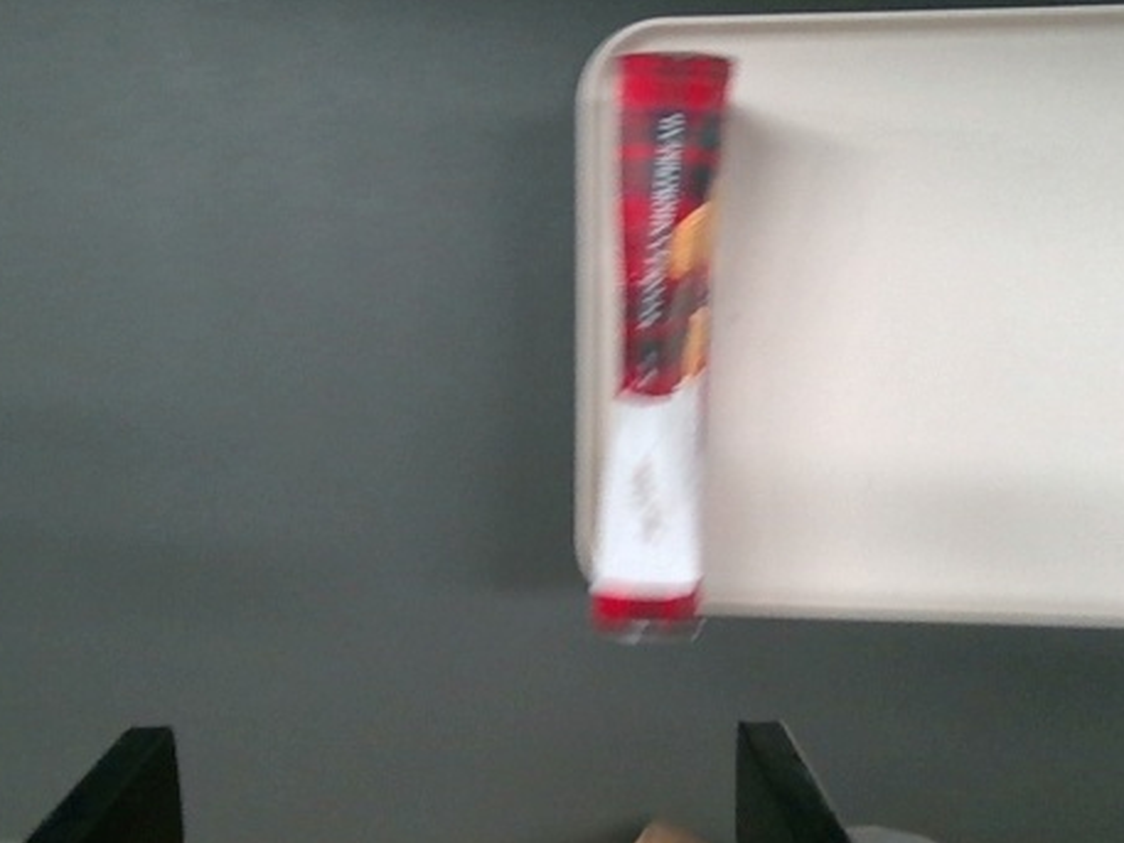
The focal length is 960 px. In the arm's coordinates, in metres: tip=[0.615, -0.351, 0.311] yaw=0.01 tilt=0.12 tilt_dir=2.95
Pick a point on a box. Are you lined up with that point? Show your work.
Box: at (660, 389)
Going straight down, the gripper lands at: (567, 449)
Offset right in the picture ≈ 0.040 m
Offset up in the picture ≈ 0.040 m
Picture right, in the arm's axes = (cos(yaw), sin(yaw)) = (cos(0.01), sin(0.01)) = (1.000, 0.010)
Picture up, in the arm's axes = (-sin(yaw), cos(yaw)) = (-0.010, 1.000)
Move = offset right × picture right + offset up × picture up = 0.040 × (1.000, 0.010) + 0.040 × (-0.010, 1.000) = (0.040, 0.040) m
New position = tip + move = (0.615, -0.351) + (0.040, 0.040) = (0.655, -0.311) m
Distance to move = √(0.040² + 0.040²) = 0.057 m
Lined up (within 0.02 m)? 0.057 ≥ 0.02, so no
